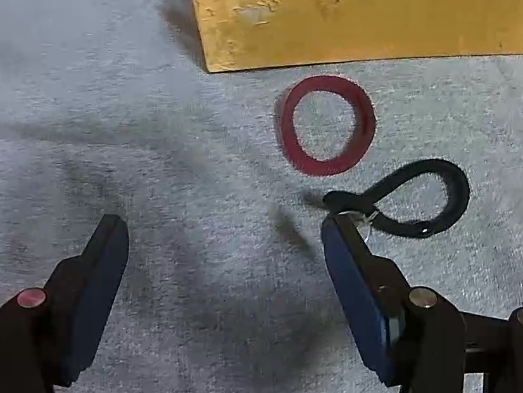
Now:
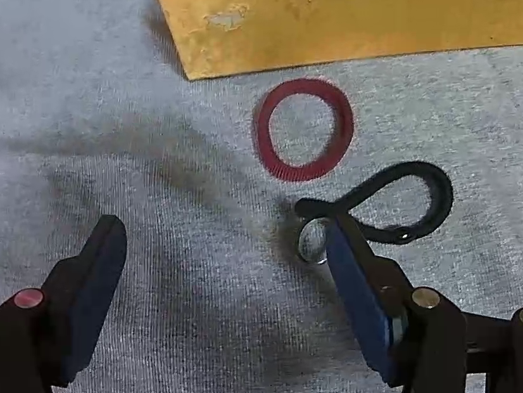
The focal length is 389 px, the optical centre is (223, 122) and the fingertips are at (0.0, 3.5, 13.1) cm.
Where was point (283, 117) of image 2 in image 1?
[306, 113]
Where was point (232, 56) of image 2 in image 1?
[256, 50]
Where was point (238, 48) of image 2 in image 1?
[263, 42]
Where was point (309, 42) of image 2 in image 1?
[332, 40]
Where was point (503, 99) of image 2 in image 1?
[512, 104]
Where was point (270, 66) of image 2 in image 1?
[292, 62]
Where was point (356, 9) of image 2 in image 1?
[380, 11]
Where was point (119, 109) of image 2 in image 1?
[136, 99]
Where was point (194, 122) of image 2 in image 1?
[215, 114]
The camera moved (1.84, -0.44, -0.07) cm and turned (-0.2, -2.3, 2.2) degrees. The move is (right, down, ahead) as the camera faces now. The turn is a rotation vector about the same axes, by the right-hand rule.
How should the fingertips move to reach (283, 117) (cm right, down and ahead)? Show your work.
Same point in image 1: (306, 113)
Lens distortion: small
Corrected for the turn = (306, 113) rotated by (0.2, 2.3, -2.2) degrees = (322, 108)
Shift in x = 322 - 283 = 39 px
Pixels from centre = 322 - 223 = 99 px
Depth = (focal length × move right - pixels from centre × move ahead) / shift = (389 × 1.84 - 99 × (-0.07)) / 39 = (715.76 - (-6.93)) / 39 = 722.69 / 39 = 18.5 cm
Right of the camera = (x - centre x) × depth / focal length = (283 - 223) × 18.5 / 389 = 2.9 cm
Down from the camera = (y - centre y) × depth / focal length = (117 - 122) × 18.5 / 389 = -0.2 cm
From the fingertips = (right, down, depth) - fingertips = (2.9, -0.2, 18.5) - (0.0, 3.5, 13.1) = (2.9, -3.7, 5.4) cm
Between the fingers? no
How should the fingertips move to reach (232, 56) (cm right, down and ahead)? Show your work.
Same point in image 1: (256, 50)
Lens distortion: small
Corrected for the turn = (256, 50) rotated by (0.2, 2.3, -2.2) degrees = (269, 47)
Shift in x = 269 - 232 = 37 px
Pixels from centre = 269 - 223 = 46 px
Depth = (focal length × move right - pixels from centre × move ahead) / shift = (389 × 1.84 - 46 × (-0.07)) / 37 = (715.76 - (-3.22)) / 37 = 718.98 / 37 = 19.4 cm
Right of the camera = (x - centre x) × depth / focal length = (232 - 223) × 19.4 / 389 = 0.4 cm
Down from the camera = (y - centre y) × depth / focal length = (56 - 122) × 19.4 / 389 = -3.3 cm
From the fingertips = (right, down, depth) - fingertips = (0.4, -3.3, 19.4) - (0.0, 3.5, 13.1) = (0.4, -6.8, 6.3) cm
Between the fingers? no
